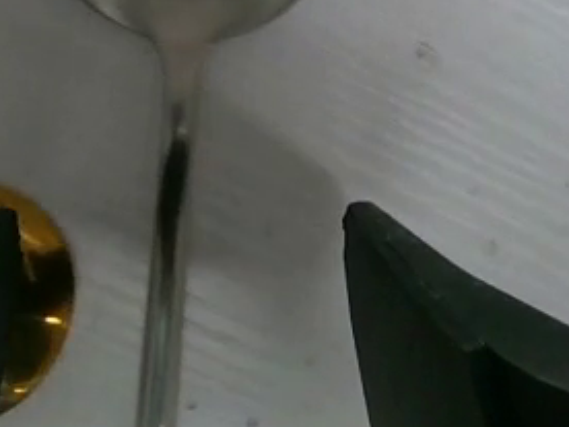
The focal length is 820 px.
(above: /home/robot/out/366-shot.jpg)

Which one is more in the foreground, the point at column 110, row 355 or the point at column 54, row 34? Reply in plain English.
Weighing the point at column 110, row 355 against the point at column 54, row 34 for camera distance, the nearer is the point at column 54, row 34.
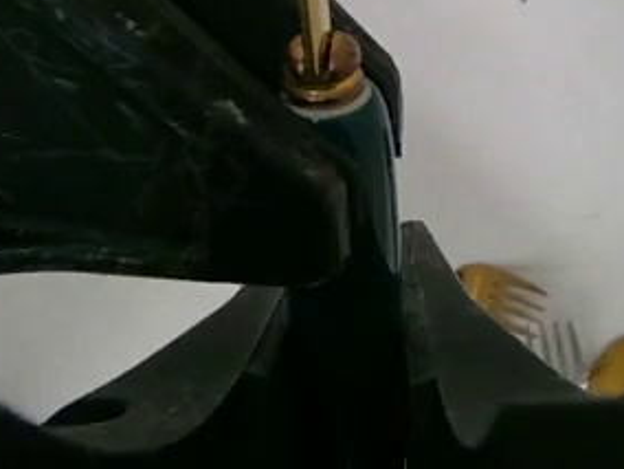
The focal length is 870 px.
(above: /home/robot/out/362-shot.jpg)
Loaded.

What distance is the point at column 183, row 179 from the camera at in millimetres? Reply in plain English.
The point at column 183, row 179 is at a depth of 80 millimetres.
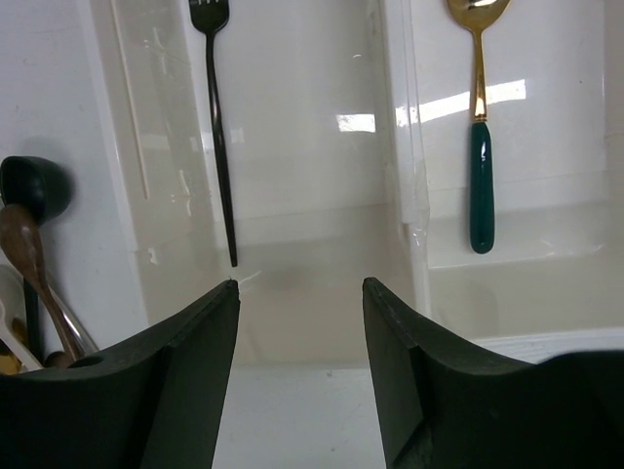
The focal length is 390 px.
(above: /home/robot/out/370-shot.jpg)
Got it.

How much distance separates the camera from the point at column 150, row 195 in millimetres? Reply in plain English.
Relative to the camera, the point at column 150, row 195 sits at a depth of 203 millimetres.
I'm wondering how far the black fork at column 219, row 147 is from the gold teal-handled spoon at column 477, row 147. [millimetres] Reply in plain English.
Straight-line distance, the gold teal-handled spoon at column 477, row 147 to the black fork at column 219, row 147: 168 millimetres.
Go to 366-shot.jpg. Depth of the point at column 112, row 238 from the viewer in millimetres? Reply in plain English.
From where the picture was taken, the point at column 112, row 238 is about 159 millimetres away.
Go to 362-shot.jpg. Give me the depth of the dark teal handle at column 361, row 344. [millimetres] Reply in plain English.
The z-distance from the camera to the dark teal handle at column 361, row 344 is 102 millimetres.
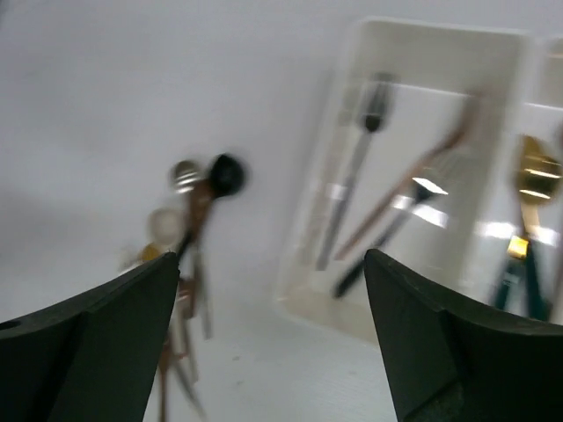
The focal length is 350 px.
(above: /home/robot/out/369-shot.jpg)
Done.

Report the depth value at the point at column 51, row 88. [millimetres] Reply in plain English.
The range from the camera to the point at column 51, row 88 is 496 millimetres.
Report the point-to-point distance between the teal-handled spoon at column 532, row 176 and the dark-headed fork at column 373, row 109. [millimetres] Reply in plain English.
The distance of the teal-handled spoon at column 532, row 176 from the dark-headed fork at column 373, row 109 is about 164 millimetres.
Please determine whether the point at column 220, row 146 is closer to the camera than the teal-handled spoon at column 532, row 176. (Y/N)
N
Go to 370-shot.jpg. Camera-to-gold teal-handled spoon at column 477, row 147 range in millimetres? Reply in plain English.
The gold teal-handled spoon at column 477, row 147 is at a depth of 236 millimetres.
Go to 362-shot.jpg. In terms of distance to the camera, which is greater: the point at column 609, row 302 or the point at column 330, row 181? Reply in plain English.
Of the point at column 609, row 302 and the point at column 330, row 181, the one sitting further away is the point at column 609, row 302.
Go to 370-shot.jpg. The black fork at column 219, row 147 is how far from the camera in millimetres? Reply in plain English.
The black fork at column 219, row 147 is at a depth of 263 millimetres.
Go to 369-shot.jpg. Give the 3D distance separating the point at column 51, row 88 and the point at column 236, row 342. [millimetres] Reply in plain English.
The point at column 236, row 342 lies at a distance from the point at column 51, row 88 of about 444 millimetres.
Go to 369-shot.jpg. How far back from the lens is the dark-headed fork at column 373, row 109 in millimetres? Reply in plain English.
The dark-headed fork at column 373, row 109 sits 365 millimetres from the camera.
